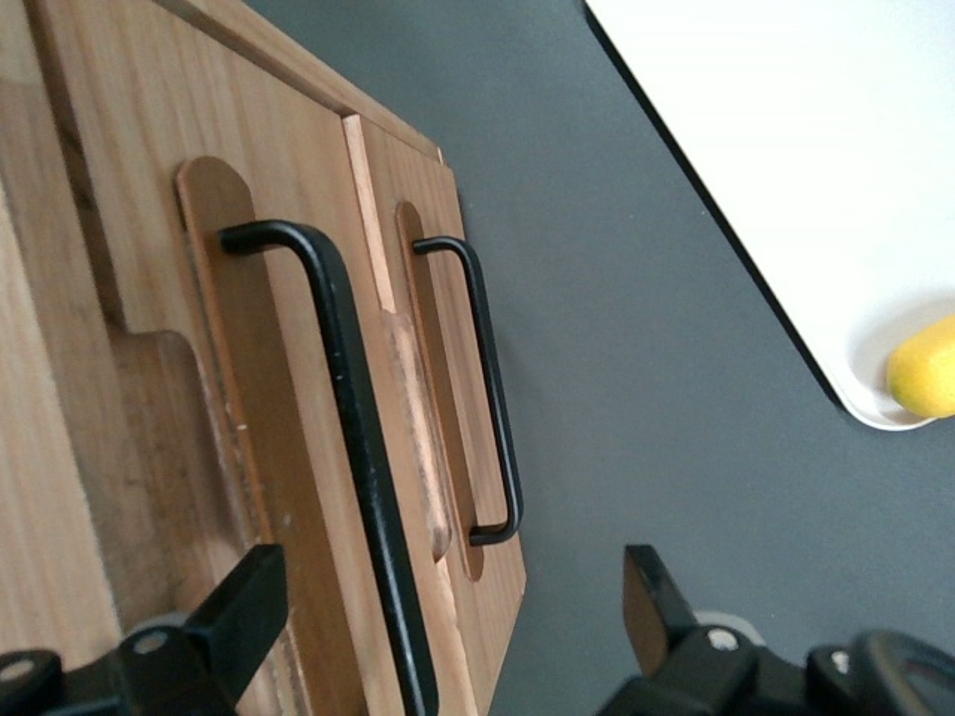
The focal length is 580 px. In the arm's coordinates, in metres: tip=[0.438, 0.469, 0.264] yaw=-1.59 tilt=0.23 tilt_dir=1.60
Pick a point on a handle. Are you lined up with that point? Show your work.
Handle: at (330, 284)
Where the gripper would land: (560, 377)
Gap right in the picture ≈ -0.033 m
Gap up in the picture ≈ 0.073 m
Picture right, in the arm's axes = (cos(yaw), sin(yaw)) = (cos(-1.59), sin(-1.59)) = (-0.019, -1.000)
Picture up, in the arm's axes = (-sin(yaw), cos(yaw)) = (1.000, -0.019)
Move = gap right · picture right + gap up · picture up = -0.033 · (-0.019, -1.000) + 0.073 · (1.000, -0.019) = (0.074, 0.032) m
New position = tip + move = (0.438, 0.469) + (0.074, 0.032) = (0.512, 0.501) m
Length of the move = √(0.074² + 0.032²) = 0.081 m
Lined up (within 0.02 m)? 0.081 ≥ 0.02, so no
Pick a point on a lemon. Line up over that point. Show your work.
Lemon: at (919, 376)
Where the gripper would land: (560, 377)
Gap right in the picture ≈ 0.214 m
Gap up in the picture ≈ 0.013 m
Picture right, in the arm's axes = (cos(yaw), sin(yaw)) = (cos(-1.59), sin(-1.59)) = (-0.019, -1.000)
Picture up, in the arm's axes = (-sin(yaw), cos(yaw)) = (1.000, -0.019)
Move = gap right · picture right + gap up · picture up = 0.214 · (-0.019, -1.000) + 0.013 · (1.000, -0.019) = (0.009, -0.214) m
New position = tip + move = (0.438, 0.469) + (0.009, -0.214) = (0.447, 0.255) m
Length of the move = √(0.009² + (-0.214)²) = 0.214 m
Already lined up (within 0.02 m)? 0.214 ≥ 0.02, so no
